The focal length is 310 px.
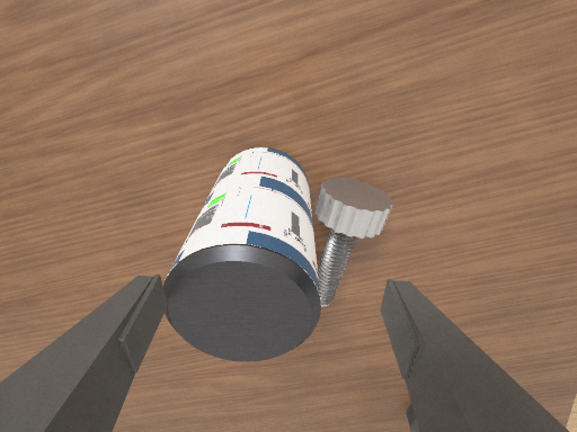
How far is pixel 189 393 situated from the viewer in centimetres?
36.7

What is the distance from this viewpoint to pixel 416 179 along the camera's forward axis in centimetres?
22.7

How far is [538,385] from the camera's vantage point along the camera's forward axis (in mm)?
350

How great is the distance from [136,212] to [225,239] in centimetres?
15.8

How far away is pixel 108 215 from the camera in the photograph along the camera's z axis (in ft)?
0.805

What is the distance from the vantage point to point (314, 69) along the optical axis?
19.1cm

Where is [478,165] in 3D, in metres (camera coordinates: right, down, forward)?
(0.134, -0.035, 0.221)

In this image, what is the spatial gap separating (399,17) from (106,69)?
0.177 metres

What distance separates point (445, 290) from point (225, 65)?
0.841 ft

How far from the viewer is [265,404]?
377 mm

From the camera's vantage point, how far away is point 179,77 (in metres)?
0.194

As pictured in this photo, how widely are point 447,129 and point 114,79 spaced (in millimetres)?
218

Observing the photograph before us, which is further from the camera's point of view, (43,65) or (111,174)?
(111,174)

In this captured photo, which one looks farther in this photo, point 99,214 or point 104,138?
point 99,214

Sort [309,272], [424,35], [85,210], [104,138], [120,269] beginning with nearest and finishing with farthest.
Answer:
[309,272] → [424,35] → [104,138] → [85,210] → [120,269]

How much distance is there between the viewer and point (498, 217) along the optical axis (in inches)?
9.52

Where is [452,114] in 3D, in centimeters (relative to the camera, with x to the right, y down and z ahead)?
(10.7, -6.6, 20.3)
